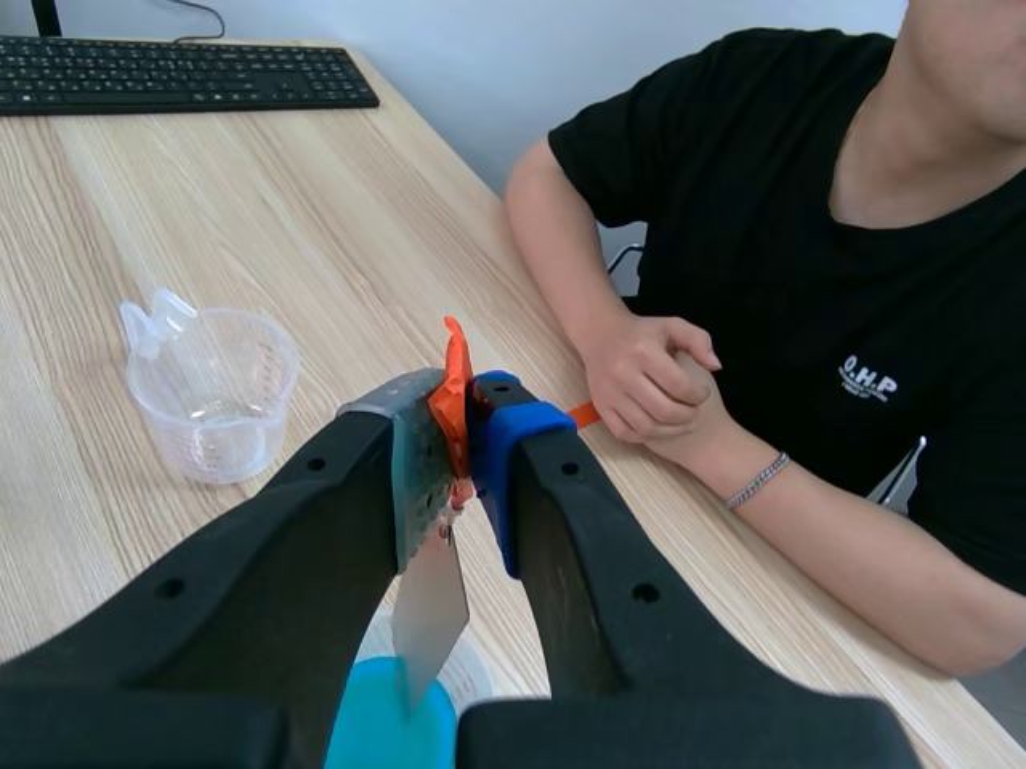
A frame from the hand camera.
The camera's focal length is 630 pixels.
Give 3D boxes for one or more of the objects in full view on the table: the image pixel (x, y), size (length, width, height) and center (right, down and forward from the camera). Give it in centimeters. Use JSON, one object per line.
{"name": "clear plastic measuring cup", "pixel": [212, 388], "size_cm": [10.9, 9.2, 8.6], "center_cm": [-19.3, 0.7, 41.0]}

